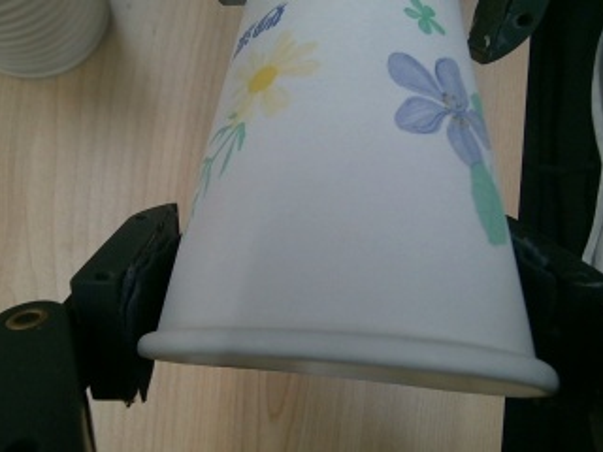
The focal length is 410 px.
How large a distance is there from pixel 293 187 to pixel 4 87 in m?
0.20

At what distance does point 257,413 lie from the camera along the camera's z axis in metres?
0.20

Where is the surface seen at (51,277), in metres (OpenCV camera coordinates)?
(-0.119, 0.025, 0.186)

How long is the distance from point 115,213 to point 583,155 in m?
0.25

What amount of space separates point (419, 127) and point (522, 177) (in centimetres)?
20.6

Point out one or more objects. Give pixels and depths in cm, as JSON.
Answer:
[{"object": "cup", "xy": [357, 198], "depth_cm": 5.9}]

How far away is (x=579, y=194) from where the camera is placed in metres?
0.23

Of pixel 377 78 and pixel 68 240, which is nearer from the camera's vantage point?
pixel 377 78

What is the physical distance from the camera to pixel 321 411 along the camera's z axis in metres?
0.21

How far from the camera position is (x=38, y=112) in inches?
7.44

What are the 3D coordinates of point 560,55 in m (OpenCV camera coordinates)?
(0.150, -0.099, 0.247)

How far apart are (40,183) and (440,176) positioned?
0.19 m

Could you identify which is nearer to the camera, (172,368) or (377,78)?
(377,78)

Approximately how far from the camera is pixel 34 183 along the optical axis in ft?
0.61

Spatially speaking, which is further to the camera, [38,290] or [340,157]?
[38,290]

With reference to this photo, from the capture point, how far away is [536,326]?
0.07 metres

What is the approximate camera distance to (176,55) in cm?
20.3

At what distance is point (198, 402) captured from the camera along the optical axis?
7.72 inches
